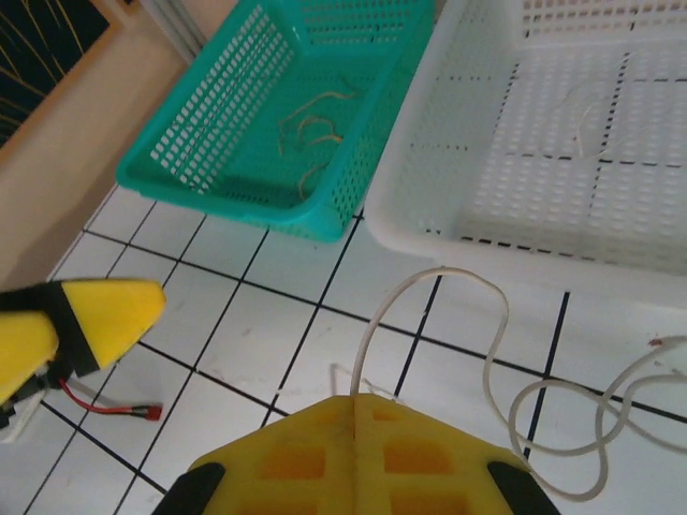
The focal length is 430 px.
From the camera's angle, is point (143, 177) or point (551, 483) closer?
point (551, 483)

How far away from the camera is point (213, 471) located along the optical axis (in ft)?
0.202

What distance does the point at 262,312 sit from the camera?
41.9 centimetres

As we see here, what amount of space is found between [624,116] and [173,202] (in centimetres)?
41.4

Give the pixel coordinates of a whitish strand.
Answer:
(451, 271)

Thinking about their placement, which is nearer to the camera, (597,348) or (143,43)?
(597,348)

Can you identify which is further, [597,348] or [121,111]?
[121,111]

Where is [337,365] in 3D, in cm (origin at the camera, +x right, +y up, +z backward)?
(-0.5, -8.9, -36.5)

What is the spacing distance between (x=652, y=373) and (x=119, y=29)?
2.609 ft

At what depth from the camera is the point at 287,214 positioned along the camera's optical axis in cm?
32.3

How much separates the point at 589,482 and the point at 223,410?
0.289 metres

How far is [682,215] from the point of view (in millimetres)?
318

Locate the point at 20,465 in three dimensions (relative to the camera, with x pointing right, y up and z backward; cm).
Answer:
(-33.3, -21.0, -43.4)

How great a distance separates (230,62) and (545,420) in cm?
50.2

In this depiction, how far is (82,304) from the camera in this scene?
0.250 metres

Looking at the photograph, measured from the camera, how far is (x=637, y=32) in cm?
40.5

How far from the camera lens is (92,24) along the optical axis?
618 millimetres

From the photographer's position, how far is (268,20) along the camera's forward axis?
21.55 inches
